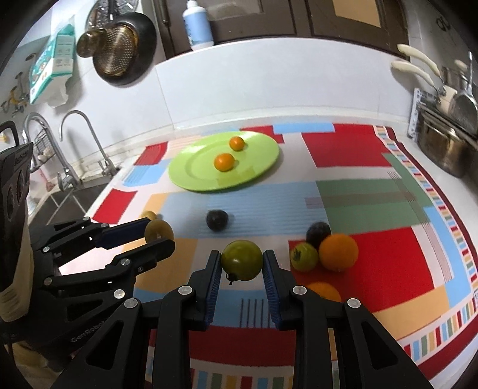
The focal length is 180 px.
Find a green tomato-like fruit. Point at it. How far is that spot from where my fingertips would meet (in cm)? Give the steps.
Where the fingertips would meet: pixel (243, 256), depth ≈ 12.9 cm
Green tomato-like fruit: pixel (304, 256), depth ≈ 16.3 cm
Forward = object depth − fingertip depth = 16.3 − 12.9 = 3.4 cm
Right of the fingertips ≈ 5.8 cm
Down from the fingertips ≈ 1.2 cm
Total distance = √(forward² + right² + down²) = √(3.4² + 5.8² + 1.2²) = 6.8 cm
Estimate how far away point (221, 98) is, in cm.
40.4
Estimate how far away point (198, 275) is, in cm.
8.9
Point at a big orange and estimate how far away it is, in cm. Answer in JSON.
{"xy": [338, 252], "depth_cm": 14.8}
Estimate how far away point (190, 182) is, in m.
0.30
